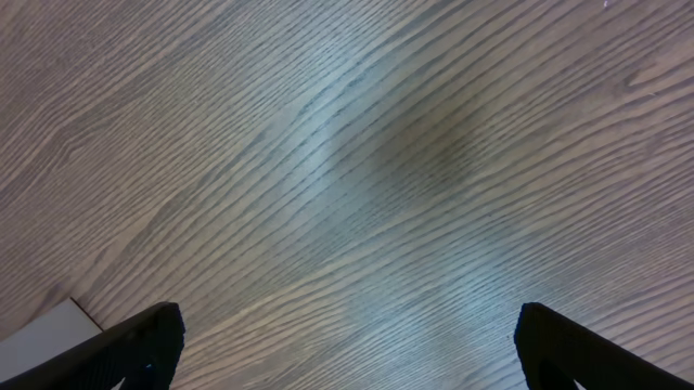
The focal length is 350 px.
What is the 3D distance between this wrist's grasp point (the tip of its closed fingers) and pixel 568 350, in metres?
0.052

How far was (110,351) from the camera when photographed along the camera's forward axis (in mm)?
69

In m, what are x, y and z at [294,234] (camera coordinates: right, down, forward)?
(-0.043, 0.035, 0.303)

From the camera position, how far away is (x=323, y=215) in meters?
0.295

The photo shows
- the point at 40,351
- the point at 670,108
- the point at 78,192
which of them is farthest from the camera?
the point at 40,351

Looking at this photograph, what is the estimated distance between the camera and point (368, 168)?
282 millimetres

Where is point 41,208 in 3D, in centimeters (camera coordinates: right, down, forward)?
(-27.8, 1.4, 32.0)

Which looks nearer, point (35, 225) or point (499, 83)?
point (499, 83)

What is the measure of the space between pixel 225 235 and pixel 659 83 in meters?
0.353

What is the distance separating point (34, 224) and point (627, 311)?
534 millimetres

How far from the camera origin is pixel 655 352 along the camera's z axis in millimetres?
300

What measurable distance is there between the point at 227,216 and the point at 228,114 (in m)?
0.087

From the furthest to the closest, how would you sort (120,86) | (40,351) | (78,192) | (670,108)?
(40,351) → (78,192) → (120,86) → (670,108)

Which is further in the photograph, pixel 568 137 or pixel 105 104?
pixel 105 104

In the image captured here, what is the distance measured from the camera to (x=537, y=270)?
29.1 cm

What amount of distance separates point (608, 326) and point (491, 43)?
25.7 centimetres

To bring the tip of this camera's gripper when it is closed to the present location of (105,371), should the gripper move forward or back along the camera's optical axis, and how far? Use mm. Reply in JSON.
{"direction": "back", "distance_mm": 27}

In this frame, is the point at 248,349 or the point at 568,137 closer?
the point at 568,137

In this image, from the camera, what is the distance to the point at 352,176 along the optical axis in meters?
0.285

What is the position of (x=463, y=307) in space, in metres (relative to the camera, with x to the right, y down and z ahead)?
(0.104, 0.099, 0.305)

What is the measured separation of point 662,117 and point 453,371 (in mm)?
264

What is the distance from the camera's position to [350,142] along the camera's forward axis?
0.911ft

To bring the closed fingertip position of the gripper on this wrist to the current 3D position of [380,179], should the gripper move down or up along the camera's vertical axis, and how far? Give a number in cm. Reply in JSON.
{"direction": "up", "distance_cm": 4.6}

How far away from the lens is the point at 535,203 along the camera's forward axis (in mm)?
276

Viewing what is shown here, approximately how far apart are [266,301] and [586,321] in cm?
28.0

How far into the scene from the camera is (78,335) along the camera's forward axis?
1.154 ft

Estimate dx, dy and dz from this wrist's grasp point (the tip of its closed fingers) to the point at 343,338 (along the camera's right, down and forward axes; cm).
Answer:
(-0.1, 9.9, 23.0)
